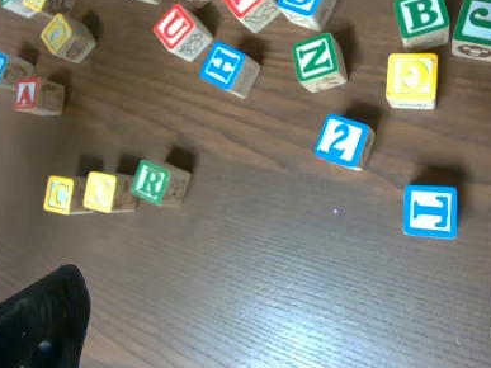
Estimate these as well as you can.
1. In a top-to-bottom list of what's in the photo, would the blue-edged cube @ column 430, row 201 be placed ahead of the yellow cube @ column 414, row 67?
no
2. Printed on a clear overhead transparency and flipped over, which side of the blue-edged cube @ column 430, row 201 would the blue-faced cube @ column 230, row 70 show up on, right or left?
right
3. Imagine showing someone this image flipped left-to-right; which object would they see farther right, the blue-faced cube @ column 230, row 70 or the yellow cube @ column 414, row 67?
the blue-faced cube
4. Which side of the image centre is crowded by the yellow cube @ column 414, row 67, right or left?
right
5. To crop the blue-edged cube @ column 430, row 201 out of the photo while keeping the yellow cube @ column 414, row 67, which edge should you trim from: top or bottom?
bottom
